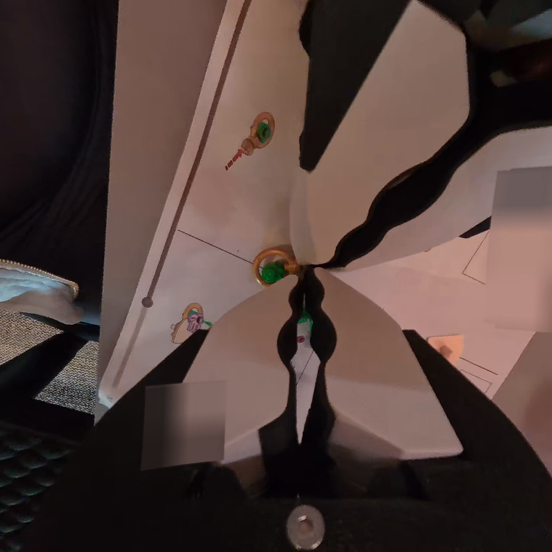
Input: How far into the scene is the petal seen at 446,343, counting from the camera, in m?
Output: 0.144m
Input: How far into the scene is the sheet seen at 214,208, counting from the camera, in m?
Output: 0.146m
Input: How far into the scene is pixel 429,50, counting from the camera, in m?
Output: 0.064m
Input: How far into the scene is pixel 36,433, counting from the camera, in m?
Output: 0.222m
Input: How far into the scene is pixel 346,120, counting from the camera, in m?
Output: 0.077m
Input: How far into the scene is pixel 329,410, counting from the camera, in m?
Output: 0.068m
